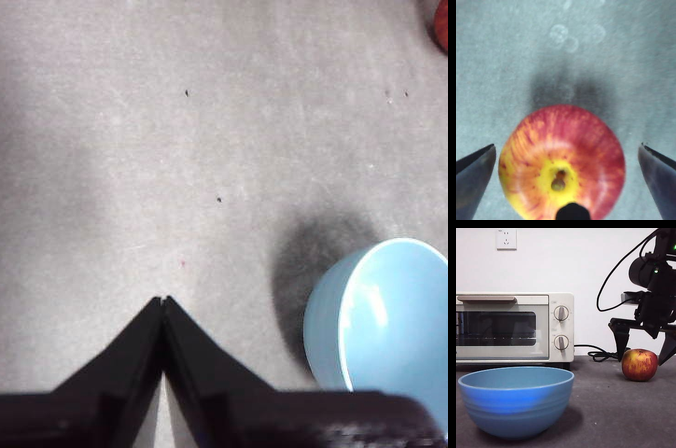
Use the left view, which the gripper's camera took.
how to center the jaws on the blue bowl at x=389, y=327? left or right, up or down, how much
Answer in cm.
right by 16.8 / down by 11.1

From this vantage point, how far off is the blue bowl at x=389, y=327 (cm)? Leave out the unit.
31.6

